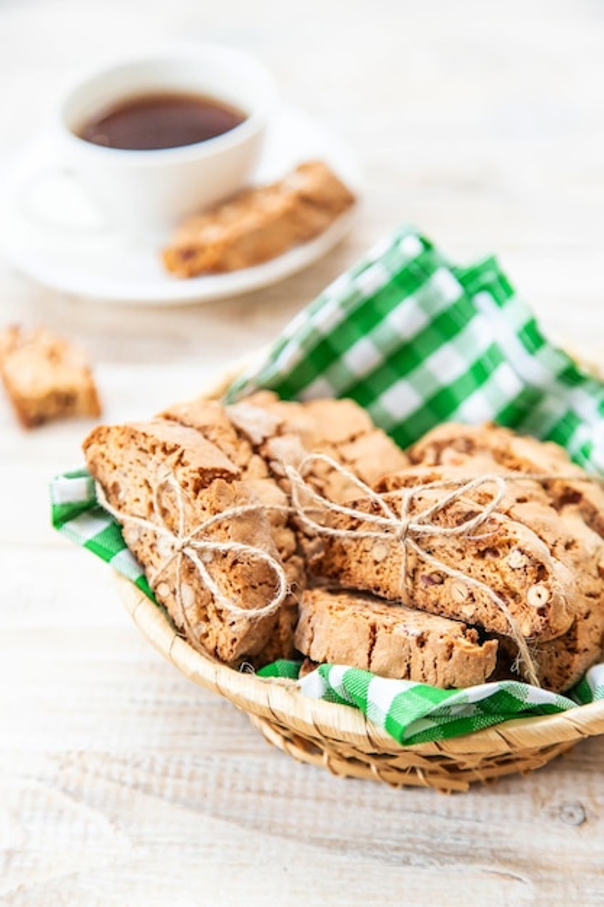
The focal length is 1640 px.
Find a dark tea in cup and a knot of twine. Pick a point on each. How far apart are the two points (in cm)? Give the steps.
Dark tea in cup: pixel (161, 120), depth ≈ 77.7 cm
Knot of twine: pixel (410, 526), depth ≈ 53.8 cm
Difference in the image plane ≈ 20.9 cm
Depth difference = 77.7 - 53.8 = 23.9 cm
Straight-line distance = sqrt(difference in the image plane^2 + depth difference^2) = sqrt(20.9^2 + 23.9^2) = 31.7 cm
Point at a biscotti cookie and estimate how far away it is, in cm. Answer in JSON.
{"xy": [448, 564], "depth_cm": 54.2}
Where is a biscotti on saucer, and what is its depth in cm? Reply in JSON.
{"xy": [258, 223], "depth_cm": 73.4}
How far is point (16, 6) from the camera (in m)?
0.970
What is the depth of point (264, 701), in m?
0.522
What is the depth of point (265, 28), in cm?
95.4
